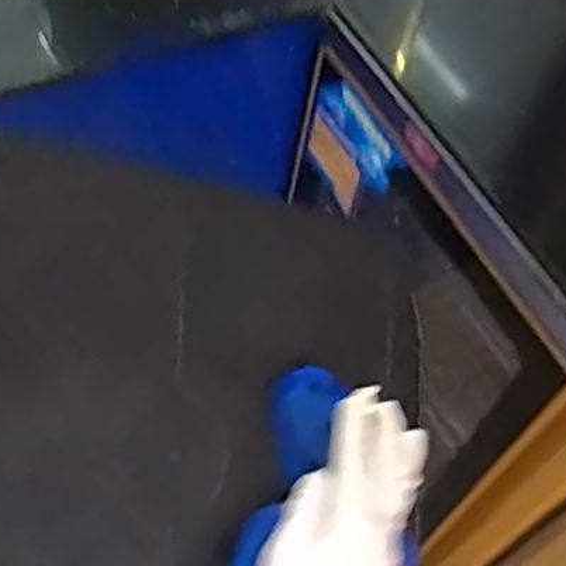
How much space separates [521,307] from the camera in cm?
82.1

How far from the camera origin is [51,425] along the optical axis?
389 mm

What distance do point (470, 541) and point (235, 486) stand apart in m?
0.668

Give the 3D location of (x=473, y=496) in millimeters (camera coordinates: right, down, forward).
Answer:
(228, 257, 1008)

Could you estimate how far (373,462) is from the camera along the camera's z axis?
47.3 cm

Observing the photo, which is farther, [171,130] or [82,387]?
[171,130]

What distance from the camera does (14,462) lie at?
37.8cm

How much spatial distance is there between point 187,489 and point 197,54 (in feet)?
1.666

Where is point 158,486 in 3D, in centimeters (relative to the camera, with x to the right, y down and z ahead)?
(-6.4, 10.4, 41.9)

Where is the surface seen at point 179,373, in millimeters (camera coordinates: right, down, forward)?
(-54, 47, 430)

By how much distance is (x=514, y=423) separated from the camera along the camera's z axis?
0.911 m

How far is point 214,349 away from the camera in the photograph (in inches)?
17.56

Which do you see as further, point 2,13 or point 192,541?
point 2,13

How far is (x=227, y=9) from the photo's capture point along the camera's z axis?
83.6 cm

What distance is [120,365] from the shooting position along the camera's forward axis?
411 millimetres

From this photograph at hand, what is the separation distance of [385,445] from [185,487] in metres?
0.125

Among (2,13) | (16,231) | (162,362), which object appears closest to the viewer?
(16,231)

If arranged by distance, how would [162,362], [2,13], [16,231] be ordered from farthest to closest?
[2,13] > [162,362] > [16,231]

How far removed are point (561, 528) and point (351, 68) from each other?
0.522 metres

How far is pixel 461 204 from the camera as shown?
2.776 ft

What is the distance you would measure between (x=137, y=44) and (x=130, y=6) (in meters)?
0.040

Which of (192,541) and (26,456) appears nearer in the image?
(26,456)

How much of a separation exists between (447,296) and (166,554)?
2.200ft
